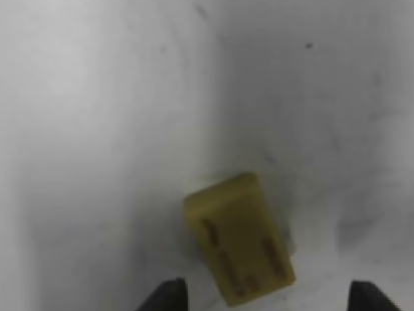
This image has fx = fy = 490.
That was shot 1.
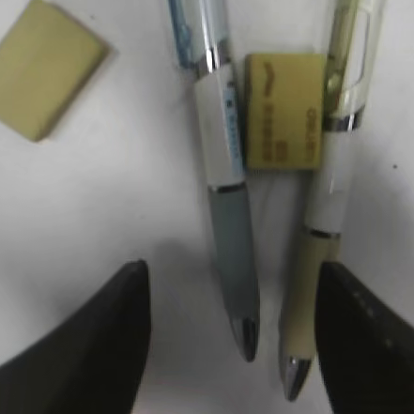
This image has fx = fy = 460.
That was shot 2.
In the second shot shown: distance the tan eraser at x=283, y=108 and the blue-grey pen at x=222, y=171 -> 26 millimetres
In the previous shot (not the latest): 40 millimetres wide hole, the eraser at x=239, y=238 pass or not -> yes
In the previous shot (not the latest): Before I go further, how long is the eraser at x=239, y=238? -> 36 millimetres
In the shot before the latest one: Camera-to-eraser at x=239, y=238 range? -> 138 millimetres
